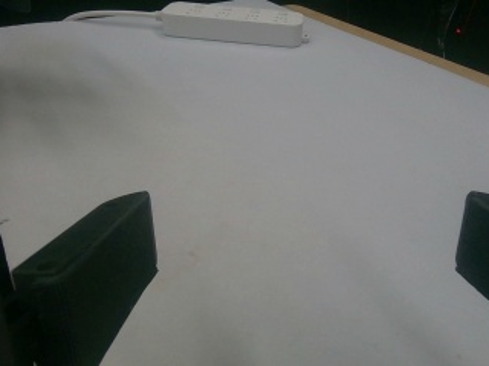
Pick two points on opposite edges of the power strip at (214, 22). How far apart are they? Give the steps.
Physical size ≈ 20.2 cm
Opposite edges: (159, 17), (302, 30)
Apparent size = √((302 - 159)² + (30 - 17)²) = 144 px
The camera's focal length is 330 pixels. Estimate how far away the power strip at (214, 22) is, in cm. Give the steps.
Distance from the camera = focal length · physical size / apparent size = 330 · 20.2 / 144 = 46.3 cm
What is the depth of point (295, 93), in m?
0.368
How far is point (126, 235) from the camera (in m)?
0.076
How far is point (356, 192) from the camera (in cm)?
25.1
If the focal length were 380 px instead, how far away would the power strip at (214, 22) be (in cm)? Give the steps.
Distance from the camera = focal length · physical size / apparent size = 380 · 20.2 / 144 = 53.3 cm
